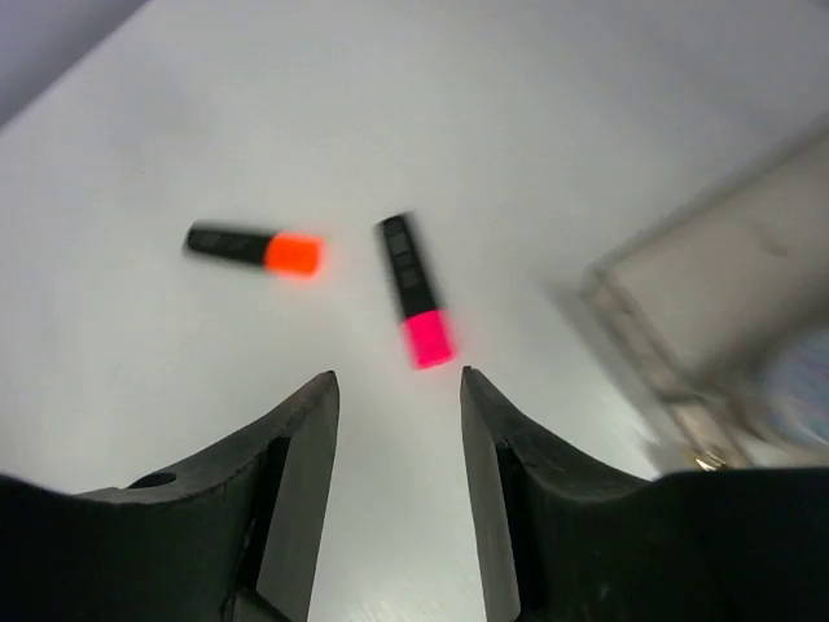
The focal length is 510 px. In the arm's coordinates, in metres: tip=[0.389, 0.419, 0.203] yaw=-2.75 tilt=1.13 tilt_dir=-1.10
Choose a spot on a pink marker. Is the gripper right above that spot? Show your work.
Pink marker: pixel (424, 320)
Where the gripper would land: (457, 415)
Gap right in the picture ≈ -0.017 m
Gap up in the picture ≈ 0.057 m
Picture right, in the arm's axes = (cos(yaw), sin(yaw)) = (cos(-2.75), sin(-2.75)) = (-0.924, -0.382)
Picture up, in the arm's axes = (-sin(yaw), cos(yaw)) = (0.382, -0.924)
Move = gap right × picture right + gap up × picture up = -0.017 × (-0.924, -0.382) + 0.057 × (0.382, -0.924) = (0.037, -0.046) m
Target = tip + move = (0.389, 0.419) + (0.037, -0.046) = (0.426, 0.373) m
Length of the move = √(0.037² + (-0.046)²) = 0.059 m
Lined up (within 0.02 m)? 0.059 ≥ 0.02, so no
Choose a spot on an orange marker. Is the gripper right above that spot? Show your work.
Orange marker: pixel (286, 253)
Where the gripper would land: (457, 415)
Gap right in the picture ≈ -0.109 m
Gap up in the picture ≈ 0.107 m
Picture right, in the arm's axes = (cos(yaw), sin(yaw)) = (cos(-2.75), sin(-2.75)) = (-0.924, -0.382)
Picture up, in the arm's axes = (-sin(yaw), cos(yaw)) = (0.382, -0.924)
Move = gap right × picture right + gap up × picture up = -0.109 × (-0.924, -0.382) + 0.107 × (0.382, -0.924) = (0.142, -0.057) m
Target = tip + move = (0.389, 0.419) + (0.142, -0.057) = (0.531, 0.362) m
Length of the move = √(0.142² + (-0.057)²) = 0.153 m
Lined up (within 0.02 m)? 0.153 ≥ 0.02, so no
